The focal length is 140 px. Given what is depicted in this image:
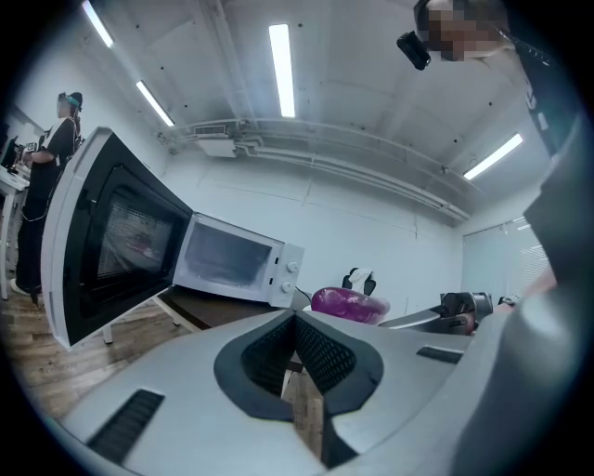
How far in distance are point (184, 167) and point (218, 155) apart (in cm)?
126.7

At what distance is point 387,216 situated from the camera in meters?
2.492

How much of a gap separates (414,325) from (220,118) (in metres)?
3.917

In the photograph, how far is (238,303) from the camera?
416 millimetres

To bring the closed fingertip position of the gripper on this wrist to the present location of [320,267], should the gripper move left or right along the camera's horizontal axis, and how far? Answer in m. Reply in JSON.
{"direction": "right", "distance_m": 0.389}

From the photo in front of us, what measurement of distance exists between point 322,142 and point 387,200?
1.767 meters

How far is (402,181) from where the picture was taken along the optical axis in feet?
6.751

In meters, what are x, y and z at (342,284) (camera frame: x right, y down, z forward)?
(0.699, 0.704, 2.030)

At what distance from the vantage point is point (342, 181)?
2.692 metres

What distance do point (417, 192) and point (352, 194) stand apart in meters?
1.278

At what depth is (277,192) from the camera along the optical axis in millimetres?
2698

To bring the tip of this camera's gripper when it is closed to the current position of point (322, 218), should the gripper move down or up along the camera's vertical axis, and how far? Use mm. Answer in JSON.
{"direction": "up", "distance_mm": 405}

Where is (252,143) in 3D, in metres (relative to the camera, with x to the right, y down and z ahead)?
(-0.867, -1.849, 2.370)

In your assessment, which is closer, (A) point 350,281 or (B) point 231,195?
(A) point 350,281

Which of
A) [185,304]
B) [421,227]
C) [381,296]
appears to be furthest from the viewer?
[421,227]

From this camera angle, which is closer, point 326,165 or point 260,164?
point 326,165

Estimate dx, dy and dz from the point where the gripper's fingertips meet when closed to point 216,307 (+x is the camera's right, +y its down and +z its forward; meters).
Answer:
(-0.235, 0.142, 0.230)

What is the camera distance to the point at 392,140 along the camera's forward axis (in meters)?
1.627

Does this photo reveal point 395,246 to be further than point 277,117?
Yes

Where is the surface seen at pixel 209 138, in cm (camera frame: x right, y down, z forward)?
(-189.9, -216.2, 234.9)

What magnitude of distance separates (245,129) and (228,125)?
1.166 ft

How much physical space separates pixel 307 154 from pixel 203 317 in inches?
101.83

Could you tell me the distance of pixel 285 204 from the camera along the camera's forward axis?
2629 mm

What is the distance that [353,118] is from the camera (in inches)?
81.13

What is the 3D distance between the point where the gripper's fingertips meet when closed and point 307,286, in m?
2.287

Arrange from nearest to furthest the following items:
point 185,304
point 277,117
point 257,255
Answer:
point 185,304
point 257,255
point 277,117

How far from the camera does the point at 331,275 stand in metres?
2.284
